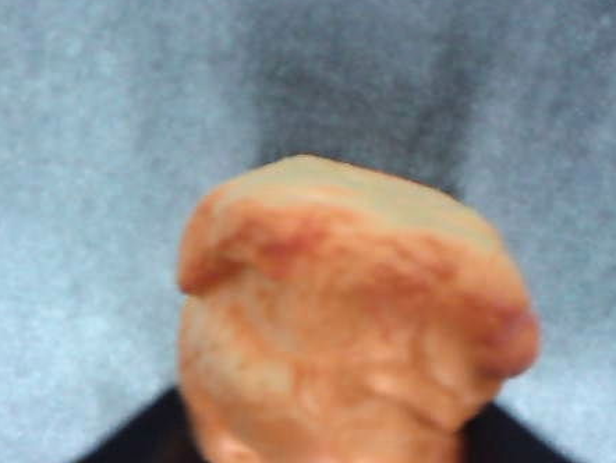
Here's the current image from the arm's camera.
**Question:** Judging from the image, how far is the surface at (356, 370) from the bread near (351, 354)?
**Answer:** Approximately 0.2 cm

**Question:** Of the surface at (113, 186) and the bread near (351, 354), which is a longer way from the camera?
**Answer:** The surface at (113, 186)

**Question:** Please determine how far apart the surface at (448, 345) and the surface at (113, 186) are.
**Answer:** Approximately 7.9 cm

